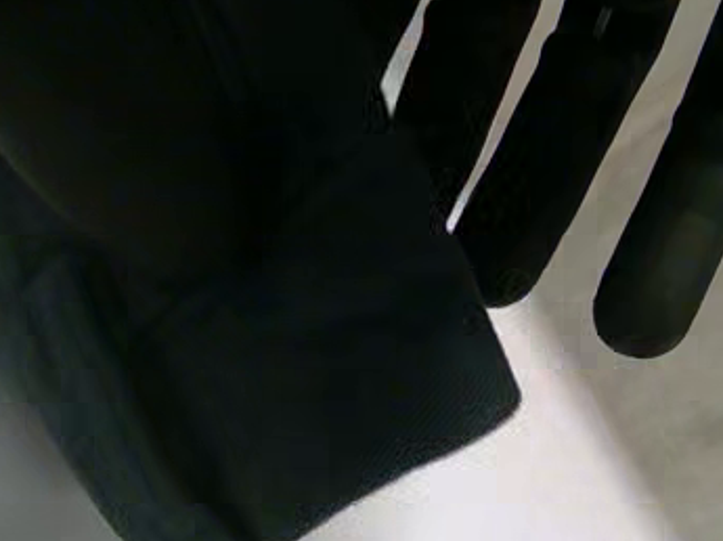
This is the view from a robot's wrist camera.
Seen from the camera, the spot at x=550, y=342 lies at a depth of 59.8cm.
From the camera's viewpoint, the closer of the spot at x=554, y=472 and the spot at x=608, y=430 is the spot at x=554, y=472.
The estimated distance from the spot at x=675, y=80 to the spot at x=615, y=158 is 6.6cm.
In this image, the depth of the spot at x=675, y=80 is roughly 57.6cm.
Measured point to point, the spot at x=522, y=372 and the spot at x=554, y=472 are 8.4cm apart.
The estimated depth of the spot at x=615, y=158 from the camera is 59.7cm.
